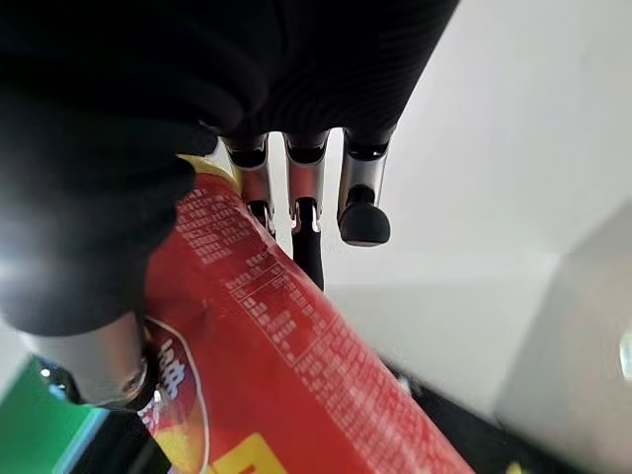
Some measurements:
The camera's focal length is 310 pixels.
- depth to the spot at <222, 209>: 0.11 m
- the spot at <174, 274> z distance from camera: 0.09 m
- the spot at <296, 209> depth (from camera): 0.15 m
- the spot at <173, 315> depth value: 0.08 m
